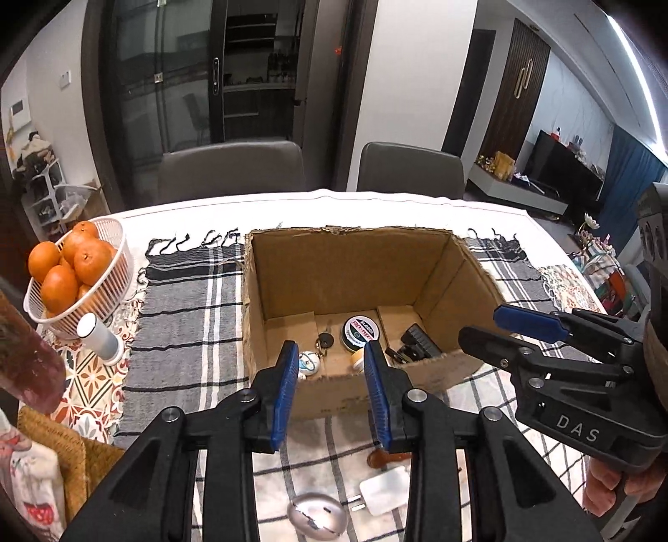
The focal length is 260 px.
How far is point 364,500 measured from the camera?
0.608 feet

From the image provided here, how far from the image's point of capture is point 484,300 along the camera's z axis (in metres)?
0.23

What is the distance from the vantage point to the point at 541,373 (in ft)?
0.26

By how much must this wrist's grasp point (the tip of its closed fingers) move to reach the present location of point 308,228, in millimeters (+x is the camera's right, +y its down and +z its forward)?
(-21, -87, 110)

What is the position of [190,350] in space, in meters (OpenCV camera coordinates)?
(-0.185, 0.088, 0.292)

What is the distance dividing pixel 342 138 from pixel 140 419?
145.2 centimetres

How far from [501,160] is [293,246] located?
9.108ft

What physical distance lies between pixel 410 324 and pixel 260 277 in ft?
0.70

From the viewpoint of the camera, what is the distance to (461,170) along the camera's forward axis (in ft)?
2.28

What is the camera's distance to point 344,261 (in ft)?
0.91

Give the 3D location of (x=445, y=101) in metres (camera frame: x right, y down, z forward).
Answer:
(0.674, -1.073, 1.118)

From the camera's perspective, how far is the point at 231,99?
7.574ft

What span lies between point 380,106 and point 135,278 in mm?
1363

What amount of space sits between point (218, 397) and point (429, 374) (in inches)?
9.12

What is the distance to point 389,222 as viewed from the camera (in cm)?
53.5

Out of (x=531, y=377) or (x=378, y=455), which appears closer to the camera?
(x=531, y=377)

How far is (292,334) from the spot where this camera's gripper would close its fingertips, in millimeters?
198

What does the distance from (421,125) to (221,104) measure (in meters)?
1.13

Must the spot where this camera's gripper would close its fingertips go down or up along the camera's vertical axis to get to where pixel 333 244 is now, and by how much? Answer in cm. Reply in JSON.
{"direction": "up", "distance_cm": 7.4}

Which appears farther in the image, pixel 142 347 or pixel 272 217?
pixel 272 217

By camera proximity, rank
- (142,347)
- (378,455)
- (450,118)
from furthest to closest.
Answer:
1. (450,118)
2. (142,347)
3. (378,455)

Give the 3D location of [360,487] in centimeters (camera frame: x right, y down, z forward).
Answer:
(2.9, 20.3, 19.5)

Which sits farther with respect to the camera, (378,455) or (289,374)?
(378,455)

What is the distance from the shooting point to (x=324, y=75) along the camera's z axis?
1.11 metres

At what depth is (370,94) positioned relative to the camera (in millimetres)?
1061

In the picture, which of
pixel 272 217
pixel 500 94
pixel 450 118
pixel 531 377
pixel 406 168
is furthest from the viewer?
pixel 500 94

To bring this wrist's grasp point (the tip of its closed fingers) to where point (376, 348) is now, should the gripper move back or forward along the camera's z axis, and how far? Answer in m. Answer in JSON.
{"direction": "back", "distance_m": 0.022}
